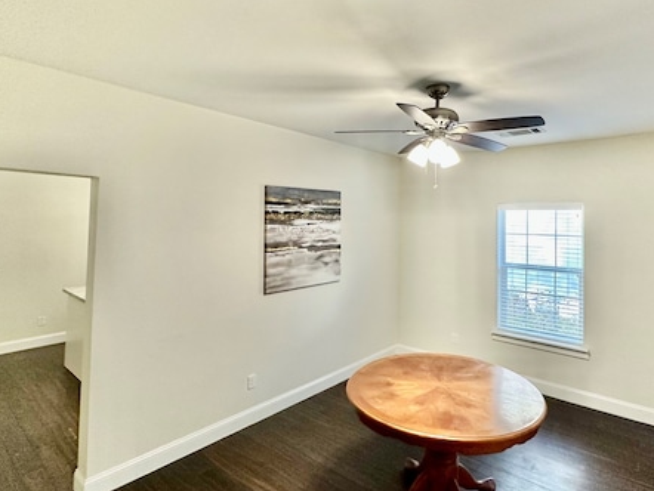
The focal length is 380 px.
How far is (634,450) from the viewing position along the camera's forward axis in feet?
9.14

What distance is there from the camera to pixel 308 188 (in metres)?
3.69

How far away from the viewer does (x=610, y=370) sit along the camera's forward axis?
3.31m

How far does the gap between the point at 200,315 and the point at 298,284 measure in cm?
93

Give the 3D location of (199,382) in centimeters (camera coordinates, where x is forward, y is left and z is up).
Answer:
(309, 92, -99)

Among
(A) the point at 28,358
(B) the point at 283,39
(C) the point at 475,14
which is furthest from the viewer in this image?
(A) the point at 28,358

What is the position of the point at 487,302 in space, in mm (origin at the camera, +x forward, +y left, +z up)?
(4090, -1792, -613)

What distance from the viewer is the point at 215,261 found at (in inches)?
122

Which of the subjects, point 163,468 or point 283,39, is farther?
point 163,468

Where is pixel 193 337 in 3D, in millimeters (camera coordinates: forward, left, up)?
(3025, 954, -657)

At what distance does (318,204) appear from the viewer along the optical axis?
378cm

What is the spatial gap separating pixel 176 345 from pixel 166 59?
1.92m

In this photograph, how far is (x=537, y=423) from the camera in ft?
6.10

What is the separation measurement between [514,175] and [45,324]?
6.37 meters

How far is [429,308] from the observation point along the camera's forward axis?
15.0 feet

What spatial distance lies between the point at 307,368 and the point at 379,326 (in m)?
1.15

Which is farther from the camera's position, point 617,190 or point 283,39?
point 617,190

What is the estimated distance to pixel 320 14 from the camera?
1476mm

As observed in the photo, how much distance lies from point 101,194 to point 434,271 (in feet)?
11.1

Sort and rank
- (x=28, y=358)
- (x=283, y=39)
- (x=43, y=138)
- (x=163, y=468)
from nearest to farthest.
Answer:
(x=283, y=39)
(x=43, y=138)
(x=163, y=468)
(x=28, y=358)

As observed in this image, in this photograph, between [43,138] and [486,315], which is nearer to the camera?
[43,138]

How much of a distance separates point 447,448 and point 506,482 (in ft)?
3.88

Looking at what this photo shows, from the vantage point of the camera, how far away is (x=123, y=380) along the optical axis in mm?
2721
